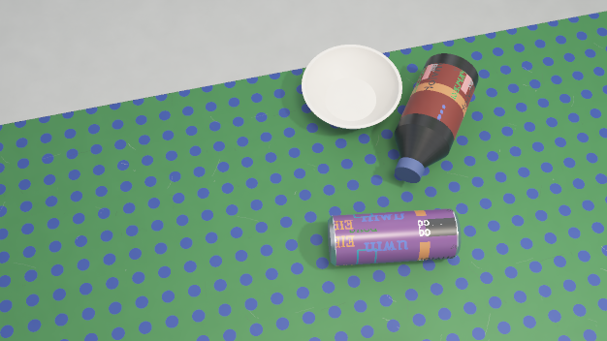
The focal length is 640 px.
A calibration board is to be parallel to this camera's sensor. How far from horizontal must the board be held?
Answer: 28 degrees
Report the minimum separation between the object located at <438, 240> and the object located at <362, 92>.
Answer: 10.3 cm
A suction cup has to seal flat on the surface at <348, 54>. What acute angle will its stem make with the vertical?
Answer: 54 degrees
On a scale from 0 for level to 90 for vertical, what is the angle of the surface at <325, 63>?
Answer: 52 degrees
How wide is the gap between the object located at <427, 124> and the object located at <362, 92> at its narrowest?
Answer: 0.9 cm
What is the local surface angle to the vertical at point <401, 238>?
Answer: 64 degrees
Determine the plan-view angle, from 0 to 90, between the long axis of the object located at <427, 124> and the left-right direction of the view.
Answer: 66 degrees
